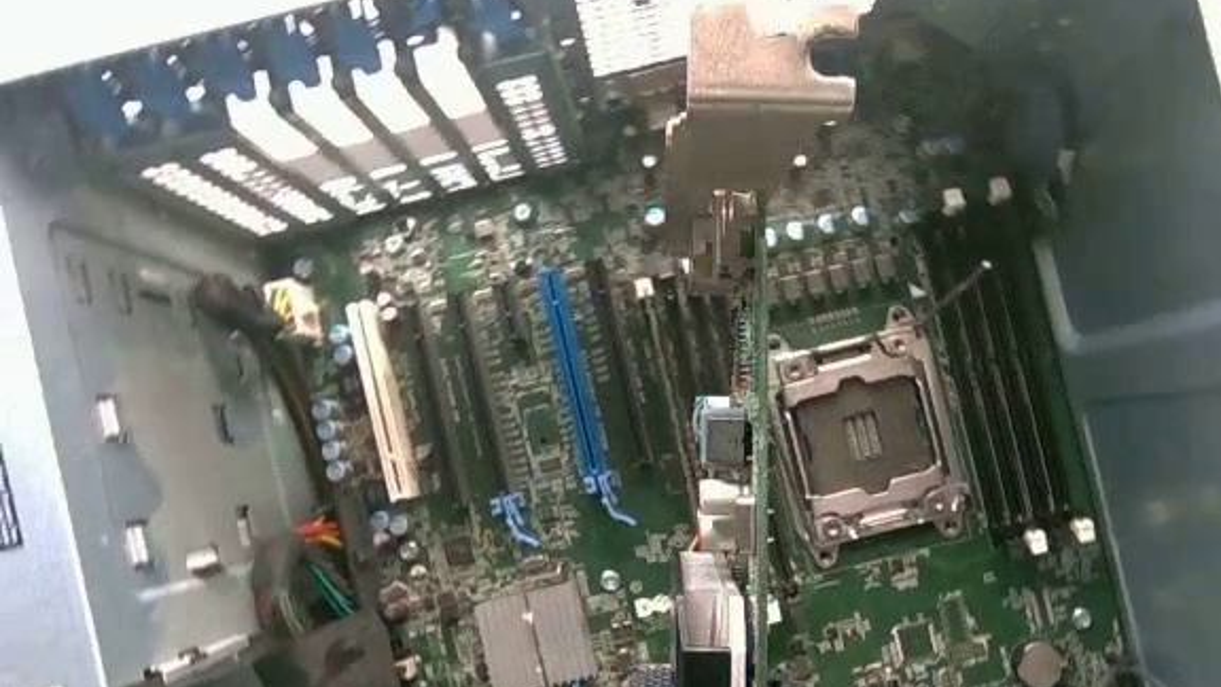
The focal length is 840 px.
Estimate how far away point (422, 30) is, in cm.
25.2
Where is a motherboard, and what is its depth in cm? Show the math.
Position in the image: (524, 372)
Endpoints: (350, 551), (1057, 381)
Span in pixels = sqrt((1057 - 350)^2 + (551 - 381)^2) = 727 px
Real span ≈ 31.0 cm
Distance from the camera = focal length * real span / span in pixels = 840 * 31.0 / 727 = 35.8 cm
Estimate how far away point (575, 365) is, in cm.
35.6
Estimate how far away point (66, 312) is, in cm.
23.8
